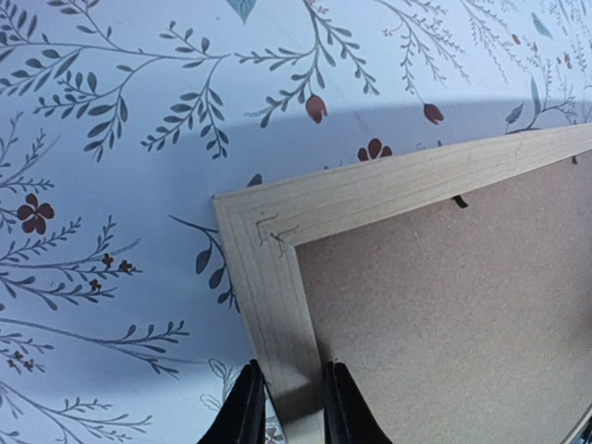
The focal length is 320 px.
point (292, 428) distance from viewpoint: 0.098 m
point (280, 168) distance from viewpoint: 0.107 m
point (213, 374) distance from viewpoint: 0.105 m
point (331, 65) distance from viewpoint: 0.111 m
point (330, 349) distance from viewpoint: 0.108 m
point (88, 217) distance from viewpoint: 0.089 m
